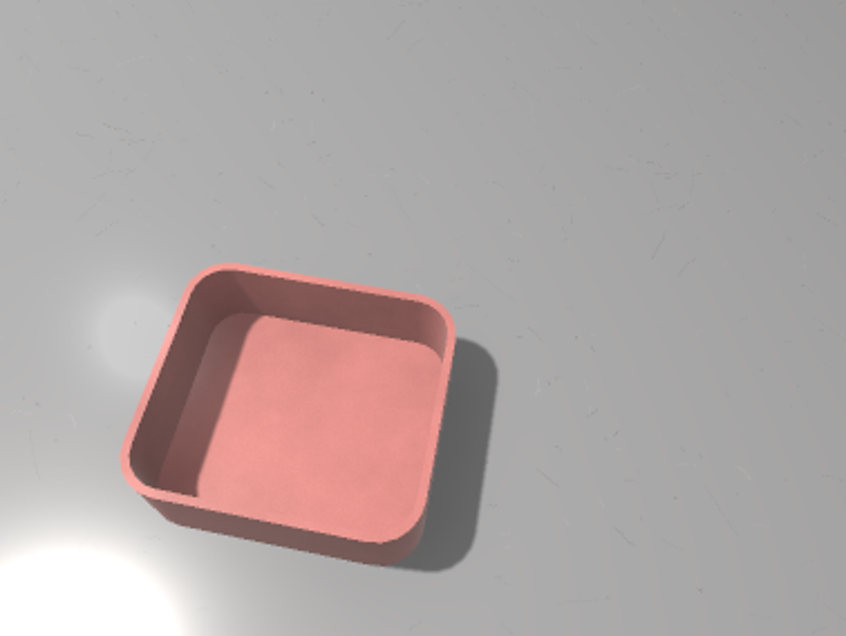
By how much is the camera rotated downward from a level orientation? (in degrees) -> 62
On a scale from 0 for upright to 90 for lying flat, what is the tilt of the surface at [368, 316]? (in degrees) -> 0
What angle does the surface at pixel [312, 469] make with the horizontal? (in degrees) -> 0
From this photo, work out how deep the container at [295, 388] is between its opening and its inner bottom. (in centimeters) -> 4.0
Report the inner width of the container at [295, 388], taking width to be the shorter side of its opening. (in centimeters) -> 9.8
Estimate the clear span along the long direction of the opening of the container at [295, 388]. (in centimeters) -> 11.2
